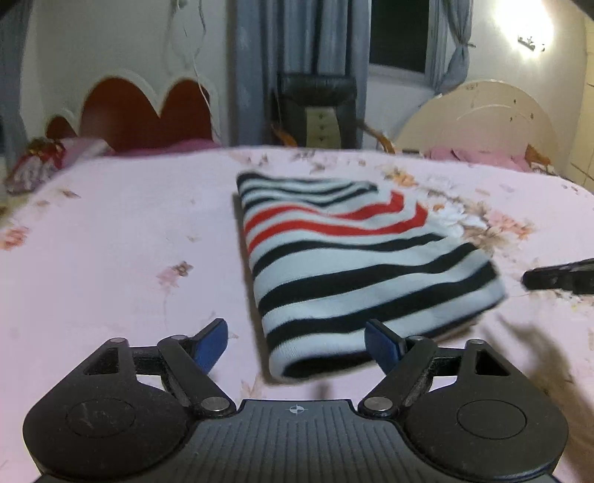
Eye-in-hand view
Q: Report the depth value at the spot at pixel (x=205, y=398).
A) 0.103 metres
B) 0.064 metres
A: B) 0.064 metres
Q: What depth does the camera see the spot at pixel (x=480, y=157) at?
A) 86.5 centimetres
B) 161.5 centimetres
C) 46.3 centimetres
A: B) 161.5 centimetres
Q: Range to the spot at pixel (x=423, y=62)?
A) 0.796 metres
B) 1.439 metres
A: B) 1.439 metres
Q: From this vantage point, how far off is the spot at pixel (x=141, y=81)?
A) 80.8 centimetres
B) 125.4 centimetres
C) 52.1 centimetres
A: B) 125.4 centimetres
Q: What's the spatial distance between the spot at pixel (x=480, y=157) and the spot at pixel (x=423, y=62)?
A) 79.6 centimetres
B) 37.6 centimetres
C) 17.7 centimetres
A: A) 79.6 centimetres
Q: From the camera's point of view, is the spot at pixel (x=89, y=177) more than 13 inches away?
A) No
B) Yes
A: B) Yes
